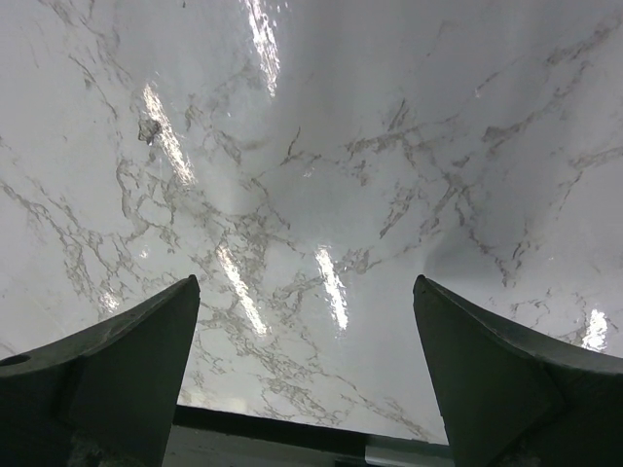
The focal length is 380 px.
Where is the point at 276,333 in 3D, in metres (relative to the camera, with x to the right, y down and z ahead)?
(-0.018, 0.054, 0.210)

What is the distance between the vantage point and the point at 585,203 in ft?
0.40

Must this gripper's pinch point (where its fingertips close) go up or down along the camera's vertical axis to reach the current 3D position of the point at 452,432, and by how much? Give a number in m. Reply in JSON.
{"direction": "down", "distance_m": 0.037}

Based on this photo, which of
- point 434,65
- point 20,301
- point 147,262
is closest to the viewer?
point 434,65

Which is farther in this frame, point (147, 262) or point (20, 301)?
point (20, 301)

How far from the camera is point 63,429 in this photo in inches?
2.70

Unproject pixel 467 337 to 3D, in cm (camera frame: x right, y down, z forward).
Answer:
(4.1, 2.7, 9.8)

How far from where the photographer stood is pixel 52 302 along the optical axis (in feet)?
0.83

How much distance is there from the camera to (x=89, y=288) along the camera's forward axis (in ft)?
0.75

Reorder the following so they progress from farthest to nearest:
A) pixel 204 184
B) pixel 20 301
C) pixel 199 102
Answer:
pixel 20 301, pixel 204 184, pixel 199 102

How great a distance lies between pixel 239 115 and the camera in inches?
5.16

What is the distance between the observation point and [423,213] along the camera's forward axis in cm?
13.8

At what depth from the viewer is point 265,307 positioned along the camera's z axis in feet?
0.65

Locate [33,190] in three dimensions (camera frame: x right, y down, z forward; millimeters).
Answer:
(-135, -22, 184)

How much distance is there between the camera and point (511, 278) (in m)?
0.15

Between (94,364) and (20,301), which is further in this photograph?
(20,301)

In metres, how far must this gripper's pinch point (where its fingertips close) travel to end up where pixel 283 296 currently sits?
0.04

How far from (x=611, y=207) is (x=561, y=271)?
3.0 cm

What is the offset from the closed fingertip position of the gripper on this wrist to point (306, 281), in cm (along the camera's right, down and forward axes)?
(0.0, 0.1, 2.8)

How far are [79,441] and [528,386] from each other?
8.7 cm

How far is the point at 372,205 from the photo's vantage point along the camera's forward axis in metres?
0.14

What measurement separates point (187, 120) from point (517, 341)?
0.406ft

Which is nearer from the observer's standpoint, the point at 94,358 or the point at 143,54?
the point at 94,358

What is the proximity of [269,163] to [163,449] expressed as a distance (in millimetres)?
100

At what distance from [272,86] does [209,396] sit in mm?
245

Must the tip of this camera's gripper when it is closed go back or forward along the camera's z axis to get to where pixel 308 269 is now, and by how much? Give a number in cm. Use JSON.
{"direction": "forward", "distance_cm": 2.2}

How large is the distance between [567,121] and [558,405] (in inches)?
3.20
